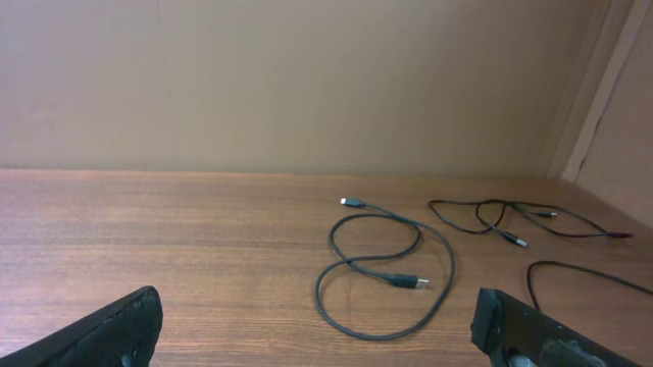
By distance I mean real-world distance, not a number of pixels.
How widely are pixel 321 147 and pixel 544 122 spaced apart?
0.43m

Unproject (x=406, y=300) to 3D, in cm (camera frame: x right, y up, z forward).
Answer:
(8.8, -12.4, 34.8)

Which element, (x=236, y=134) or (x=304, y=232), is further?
(x=236, y=134)

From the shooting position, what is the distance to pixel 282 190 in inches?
22.26

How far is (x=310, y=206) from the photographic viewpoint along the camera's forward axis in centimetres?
51.8

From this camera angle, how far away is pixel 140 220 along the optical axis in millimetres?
463

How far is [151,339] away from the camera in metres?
0.09

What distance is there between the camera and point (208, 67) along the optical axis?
0.56 m

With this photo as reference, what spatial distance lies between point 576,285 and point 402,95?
1.256 ft

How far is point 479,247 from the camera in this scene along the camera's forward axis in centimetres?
43.9

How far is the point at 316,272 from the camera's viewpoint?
381mm

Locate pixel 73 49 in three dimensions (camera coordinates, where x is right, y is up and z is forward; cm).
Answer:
(-40.8, 21.8, 53.6)

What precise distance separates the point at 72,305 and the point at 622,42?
872 millimetres

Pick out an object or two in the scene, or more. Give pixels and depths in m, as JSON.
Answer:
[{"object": "tan wall", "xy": [306, 82], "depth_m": 0.577}]

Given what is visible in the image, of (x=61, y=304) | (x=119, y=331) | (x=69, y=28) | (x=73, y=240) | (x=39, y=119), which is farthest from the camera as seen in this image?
(x=39, y=119)

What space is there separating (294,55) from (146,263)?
15.28 inches

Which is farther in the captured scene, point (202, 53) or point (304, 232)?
point (202, 53)

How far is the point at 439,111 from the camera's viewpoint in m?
0.61
